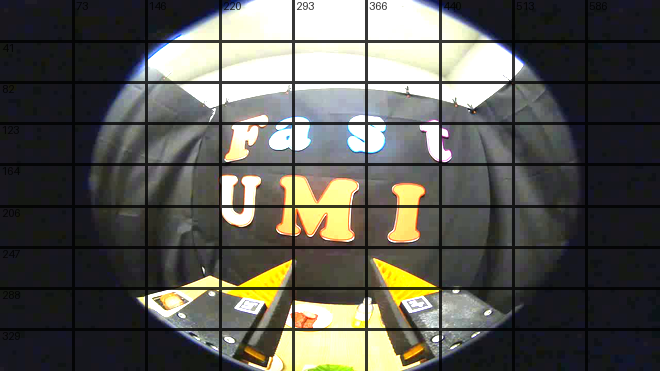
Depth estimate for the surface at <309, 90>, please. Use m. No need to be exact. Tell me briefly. Close to 0.88 metres.
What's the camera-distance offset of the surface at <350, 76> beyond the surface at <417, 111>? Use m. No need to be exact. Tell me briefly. Something like 0.16 metres.
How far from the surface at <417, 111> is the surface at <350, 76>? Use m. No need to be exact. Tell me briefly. roughly 0.58 metres
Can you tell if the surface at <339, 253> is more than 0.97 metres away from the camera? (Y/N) N
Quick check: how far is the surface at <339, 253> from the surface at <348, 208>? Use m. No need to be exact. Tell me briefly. About 0.23 metres apart.
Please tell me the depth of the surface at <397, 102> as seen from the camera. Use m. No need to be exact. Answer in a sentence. The depth is 0.80 metres.
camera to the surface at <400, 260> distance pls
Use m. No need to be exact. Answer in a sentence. I'd estimate 0.68 metres.
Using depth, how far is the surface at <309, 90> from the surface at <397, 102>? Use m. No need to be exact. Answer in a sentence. That's roughly 0.55 metres.
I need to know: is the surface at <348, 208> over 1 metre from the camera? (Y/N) N
